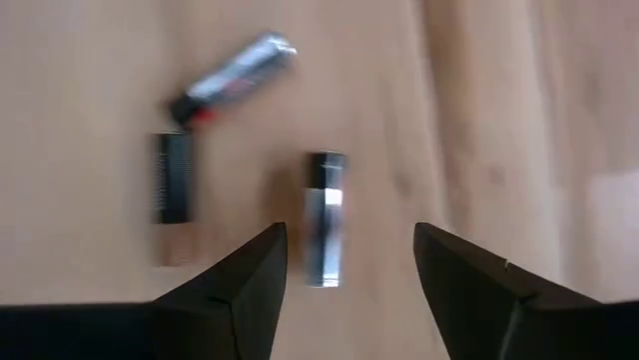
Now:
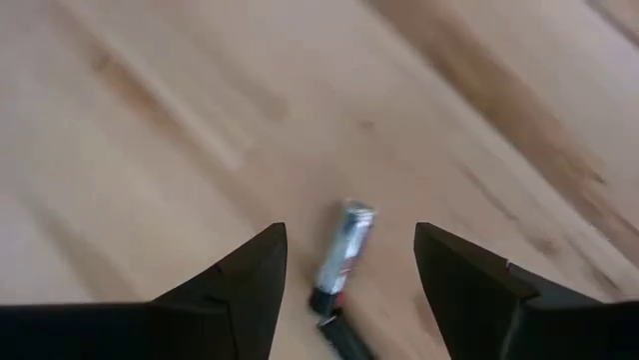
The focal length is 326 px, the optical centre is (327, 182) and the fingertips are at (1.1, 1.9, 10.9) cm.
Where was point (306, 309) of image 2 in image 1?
[156, 113]
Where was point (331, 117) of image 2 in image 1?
out of view
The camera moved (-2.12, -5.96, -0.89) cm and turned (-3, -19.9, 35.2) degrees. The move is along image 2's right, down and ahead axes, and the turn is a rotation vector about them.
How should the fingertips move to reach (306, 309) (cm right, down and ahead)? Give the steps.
Same point in image 1: (156, 113)
Lens distortion: small
Corrected for the turn = (156, 113) rotated by (3, 19.9, -35.2) degrees = (264, 173)
Shift in y = 173 - 309 = -136 px
Pixels from centre = 173 - 182 = -9 px
Depth = (focal length * move down - pixels from centre * move ahead) / shift = (326 * (-5.96) - (-9) * (-0.89)) / (-136) = (-1942.96 - 8.01) / (-136) = -1950.97 / (-136) = 14.3 cm
Right of the camera = (x - centre x) * depth / focal length = (306 - 327) * 14.3 / 326 = -0.9 cm
Down from the camera = (y - centre y) * depth / focal length = (309 - 182) * 14.3 / 326 = 5.6 cm
From the fingertips = (right, down, depth) - fingertips = (-0.9, 5.6, 14.3) - (1.1, 1.9, 10.9) = (-2.0, 3.7, 3.4) cm
Between the fingers? no
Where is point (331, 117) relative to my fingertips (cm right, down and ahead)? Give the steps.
Same point in image 1: out of view, so can't triangulate
Estimated depth ≈ 12.5 cm
Right of the camera = (x - centre x) * depth / focal length = (331 - 327) * 12.5 / 326 = 0.2 cm
Down from the camera = (y - centre y) * depth / focal length = (117 - 182) * 12.5 / 326 = -2.5 cm
From the fingertips = (right, down, depth) - fingertips = (0.2, -2.5, 12.5) - (1.1, 1.9, 10.9) = (-0.9, -4.4, 1.6) cm
Between the fingers? no
